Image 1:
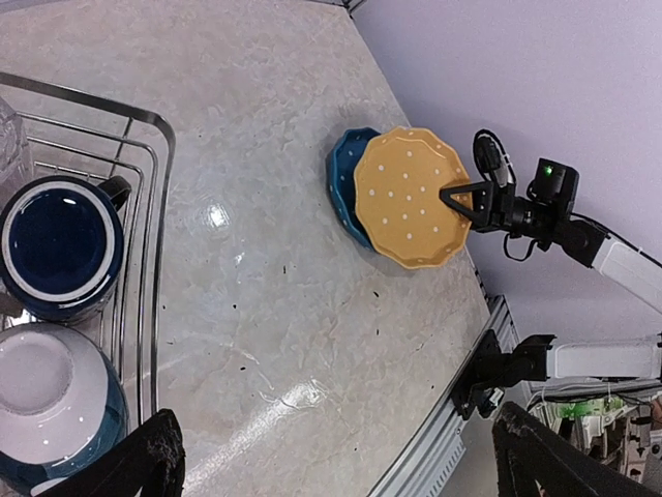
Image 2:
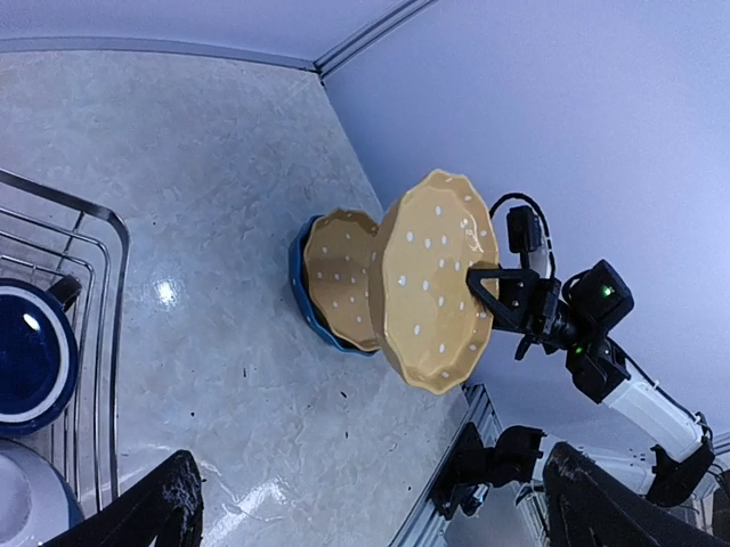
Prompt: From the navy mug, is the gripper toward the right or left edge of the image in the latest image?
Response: right

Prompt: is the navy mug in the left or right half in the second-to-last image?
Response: left

